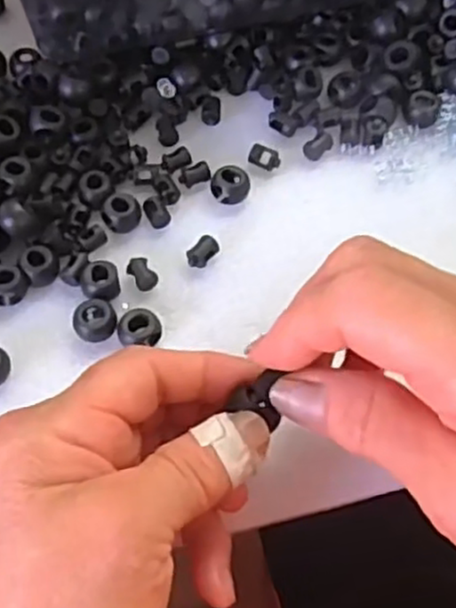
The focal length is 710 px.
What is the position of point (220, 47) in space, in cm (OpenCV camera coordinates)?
(-0.4, -13.2, 36.4)

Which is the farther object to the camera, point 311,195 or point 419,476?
point 311,195

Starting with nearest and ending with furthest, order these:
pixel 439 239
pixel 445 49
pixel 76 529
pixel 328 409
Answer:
pixel 76 529 < pixel 328 409 < pixel 439 239 < pixel 445 49

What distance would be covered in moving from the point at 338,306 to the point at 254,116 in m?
0.189

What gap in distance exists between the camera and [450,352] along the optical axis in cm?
17.7

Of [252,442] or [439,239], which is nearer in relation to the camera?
[252,442]

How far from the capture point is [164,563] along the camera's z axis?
192 millimetres

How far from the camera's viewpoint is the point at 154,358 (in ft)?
0.745

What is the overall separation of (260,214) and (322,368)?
127 millimetres

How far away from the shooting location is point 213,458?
21.8cm

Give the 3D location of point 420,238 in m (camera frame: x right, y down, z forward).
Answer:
(0.086, -0.029, 0.320)

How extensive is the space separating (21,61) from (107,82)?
0.055 metres

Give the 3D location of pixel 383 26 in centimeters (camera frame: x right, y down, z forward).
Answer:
(7.8, -14.0, 36.1)

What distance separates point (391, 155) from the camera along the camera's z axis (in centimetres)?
34.2

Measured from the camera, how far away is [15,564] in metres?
0.182

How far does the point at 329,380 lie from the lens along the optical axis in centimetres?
21.4

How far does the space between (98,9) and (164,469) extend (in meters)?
0.229

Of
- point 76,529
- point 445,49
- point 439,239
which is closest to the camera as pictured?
point 76,529

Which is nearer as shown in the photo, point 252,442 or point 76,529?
point 76,529

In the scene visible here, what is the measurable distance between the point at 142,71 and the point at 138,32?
0.065ft

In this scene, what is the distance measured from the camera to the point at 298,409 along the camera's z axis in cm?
21.8

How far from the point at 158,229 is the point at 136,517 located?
0.161 meters

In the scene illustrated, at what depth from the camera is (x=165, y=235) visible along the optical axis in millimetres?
321
